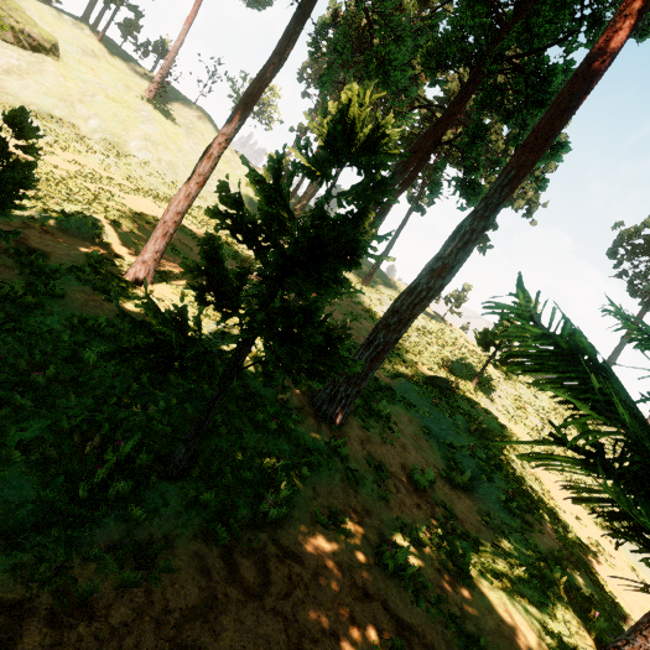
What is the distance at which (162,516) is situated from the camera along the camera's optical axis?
5.71 m

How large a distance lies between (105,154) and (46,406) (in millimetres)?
31949

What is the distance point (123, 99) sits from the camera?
39002 mm

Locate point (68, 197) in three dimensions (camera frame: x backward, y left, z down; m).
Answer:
(-17.34, 11.34, -5.69)

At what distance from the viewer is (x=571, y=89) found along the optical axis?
8.65m

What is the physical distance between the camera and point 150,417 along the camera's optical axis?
284 inches

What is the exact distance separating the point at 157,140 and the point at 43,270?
32.2 meters

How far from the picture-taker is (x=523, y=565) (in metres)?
9.87

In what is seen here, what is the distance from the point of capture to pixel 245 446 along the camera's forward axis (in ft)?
24.8

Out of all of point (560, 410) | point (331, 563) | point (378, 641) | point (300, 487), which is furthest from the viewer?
point (560, 410)

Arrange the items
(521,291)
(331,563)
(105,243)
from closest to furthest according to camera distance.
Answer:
(521,291) < (331,563) < (105,243)

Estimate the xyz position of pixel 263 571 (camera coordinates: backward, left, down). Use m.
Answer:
(-5.98, 0.90, 3.58)

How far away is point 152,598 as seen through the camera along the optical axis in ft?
16.1

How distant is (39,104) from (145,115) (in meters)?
11.2

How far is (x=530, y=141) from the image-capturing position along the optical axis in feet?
29.8

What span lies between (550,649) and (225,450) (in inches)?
275

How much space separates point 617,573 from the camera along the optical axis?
14.0 meters

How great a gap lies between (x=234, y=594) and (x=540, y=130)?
35.5 feet

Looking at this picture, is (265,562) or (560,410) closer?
(265,562)

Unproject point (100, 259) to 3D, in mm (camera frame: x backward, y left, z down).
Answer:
(-12697, 7202, -2141)

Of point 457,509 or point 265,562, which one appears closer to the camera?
point 265,562

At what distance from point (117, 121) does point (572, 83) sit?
38104 millimetres

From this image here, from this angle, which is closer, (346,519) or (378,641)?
(378,641)
